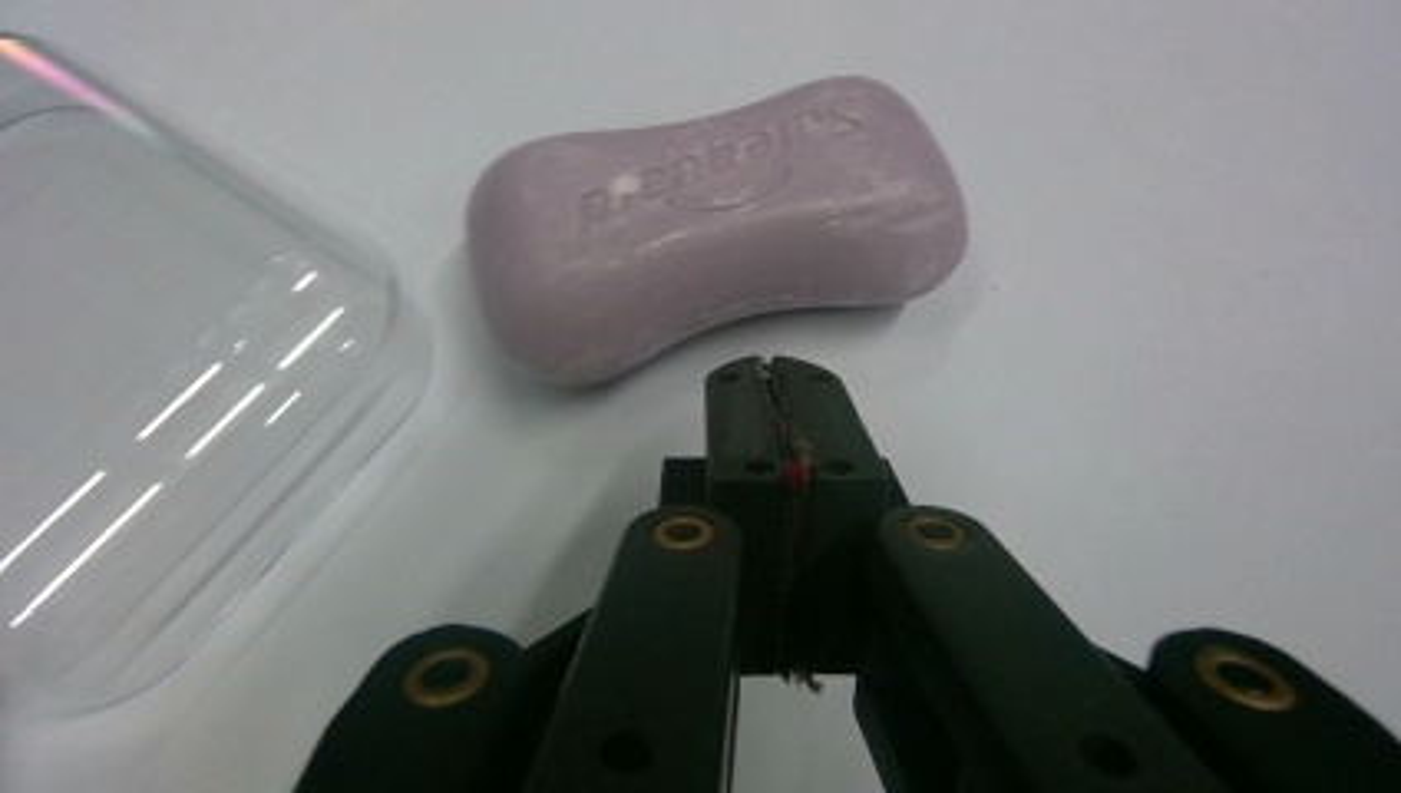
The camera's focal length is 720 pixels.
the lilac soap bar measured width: 3.6 cm
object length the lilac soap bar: 8.6 cm
